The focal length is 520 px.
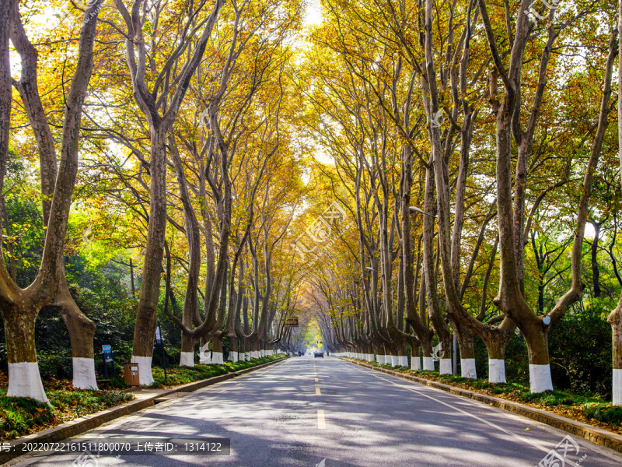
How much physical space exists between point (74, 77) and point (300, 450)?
874 cm

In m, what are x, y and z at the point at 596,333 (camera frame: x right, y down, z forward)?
(8.25, 2.88, 14.77)

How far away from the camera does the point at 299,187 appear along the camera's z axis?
32.4 m

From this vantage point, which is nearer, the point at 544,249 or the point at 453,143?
the point at 453,143

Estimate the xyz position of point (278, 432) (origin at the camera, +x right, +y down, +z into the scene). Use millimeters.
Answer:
(-461, 2850, 7433)

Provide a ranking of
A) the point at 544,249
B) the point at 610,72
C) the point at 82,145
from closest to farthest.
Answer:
1. the point at 610,72
2. the point at 82,145
3. the point at 544,249

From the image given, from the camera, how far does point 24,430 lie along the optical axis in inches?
287

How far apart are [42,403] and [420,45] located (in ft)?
45.7

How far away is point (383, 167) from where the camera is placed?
22718mm

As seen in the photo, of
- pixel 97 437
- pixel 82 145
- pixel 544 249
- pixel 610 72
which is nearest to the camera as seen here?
pixel 97 437

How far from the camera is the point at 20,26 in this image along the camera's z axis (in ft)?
35.5

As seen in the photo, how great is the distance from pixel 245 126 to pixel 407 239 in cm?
842

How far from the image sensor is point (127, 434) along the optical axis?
7.76 metres

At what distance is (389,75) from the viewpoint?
20003mm

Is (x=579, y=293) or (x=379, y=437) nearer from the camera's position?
(x=379, y=437)

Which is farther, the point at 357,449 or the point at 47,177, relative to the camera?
the point at 47,177

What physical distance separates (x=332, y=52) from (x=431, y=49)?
27.6 ft

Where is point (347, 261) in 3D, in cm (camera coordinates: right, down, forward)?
(297, 221, 4138)

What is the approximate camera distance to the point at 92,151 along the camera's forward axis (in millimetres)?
18055

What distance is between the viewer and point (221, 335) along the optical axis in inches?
1102

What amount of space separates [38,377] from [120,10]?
958cm

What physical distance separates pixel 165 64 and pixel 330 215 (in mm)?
22435

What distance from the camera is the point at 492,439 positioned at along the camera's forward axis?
283 inches
